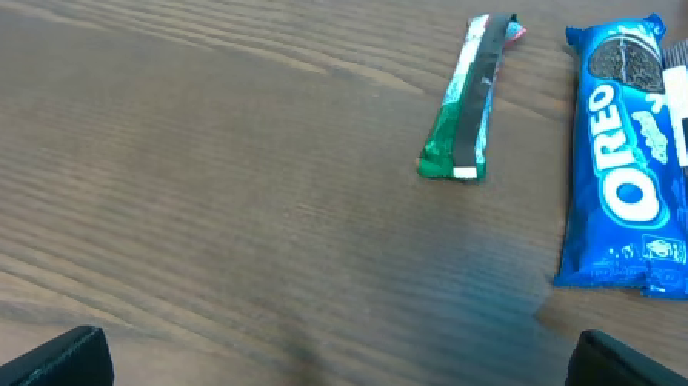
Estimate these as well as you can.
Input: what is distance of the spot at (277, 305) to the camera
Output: ~8.8 inches.
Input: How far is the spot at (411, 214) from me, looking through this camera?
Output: ~10.0 inches.
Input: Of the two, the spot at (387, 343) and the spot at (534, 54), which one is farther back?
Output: The spot at (534, 54).
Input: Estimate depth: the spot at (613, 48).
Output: ~10.9 inches.
